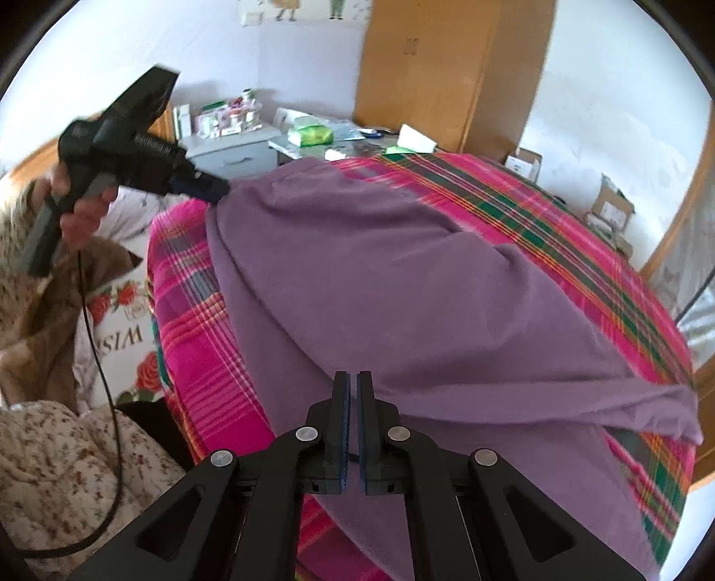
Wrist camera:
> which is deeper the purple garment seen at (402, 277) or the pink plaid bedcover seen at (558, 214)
The pink plaid bedcover.
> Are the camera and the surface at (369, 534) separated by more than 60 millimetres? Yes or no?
Yes.
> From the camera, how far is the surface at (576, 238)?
Approx. 375 millimetres.
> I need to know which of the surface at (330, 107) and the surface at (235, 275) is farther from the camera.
The surface at (330, 107).
